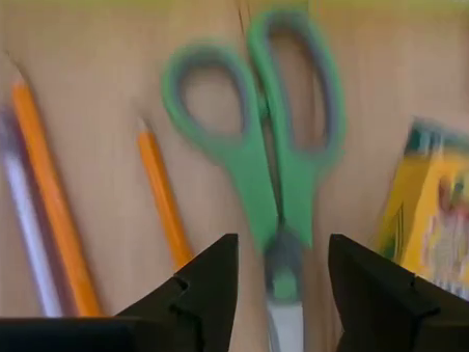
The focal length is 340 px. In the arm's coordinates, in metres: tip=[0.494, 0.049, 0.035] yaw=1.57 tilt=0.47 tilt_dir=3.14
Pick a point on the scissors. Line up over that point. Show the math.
Scissors: pixel (280, 217)
Going straight down, the gripper lands at: (281, 241)
Gap right in the picture ≈ -0.001 m
Gap up in the picture ≈ 0.010 m
Picture right, in the arm's axes = (cos(yaw), sin(yaw)) = (cos(1.57), sin(1.57)) = (0.001, 1.000)
Picture up, in the arm's axes = (-sin(yaw), cos(yaw)) = (-1.000, 0.001)
Move = gap right * picture right + gap up * picture up = -0.001 * (0.001, 1.000) + 0.010 * (-1.000, 0.001) = (-0.010, -0.001) m
New position = tip + move = (0.494, 0.049) + (-0.010, -0.001) = (0.484, 0.048) m
Length of the move = sqrt((-0.010)^2 + (-0.001)^2) = 0.010 m
Lined up before moving (within 0.02 m)? 0.010 < 0.02, so yes
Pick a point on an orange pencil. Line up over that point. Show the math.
Orange pencil: pixel (65, 235)
Going straight down, the gripper lands at: (281, 241)
Gap right in the picture ≈ -0.090 m
Gap up in the picture ≈ 0.002 m
Picture right, in the arm's axes = (cos(yaw), sin(yaw)) = (cos(1.57), sin(1.57)) = (0.001, 1.000)
Picture up, in the arm's axes = (-sin(yaw), cos(yaw)) = (-1.000, 0.001)
Move = gap right * picture right + gap up * picture up = -0.090 * (0.001, 1.000) + 0.002 * (-1.000, 0.001) = (-0.002, -0.090) m
New position = tip + move = (0.494, 0.049) + (-0.002, -0.090) = (0.492, -0.041) m
Length of the move = sqrt((-0.002)^2 + (-0.090)^2) = 0.090 m
Lined up before moving (within 0.02 m)? 0.090 >= 0.02, so no
